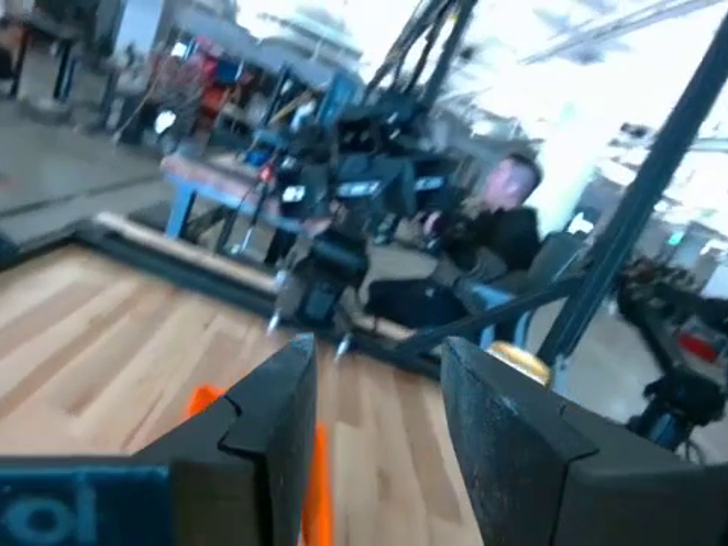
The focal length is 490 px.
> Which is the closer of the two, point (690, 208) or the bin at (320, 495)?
The bin at (320, 495)
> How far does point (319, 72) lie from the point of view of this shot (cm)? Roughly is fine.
~433 centimeters
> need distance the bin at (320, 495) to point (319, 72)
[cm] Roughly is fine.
~444 centimeters
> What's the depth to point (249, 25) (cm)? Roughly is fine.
~432 centimeters
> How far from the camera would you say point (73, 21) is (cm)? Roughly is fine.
~451 centimeters
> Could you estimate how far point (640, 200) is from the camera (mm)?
~683 millimeters
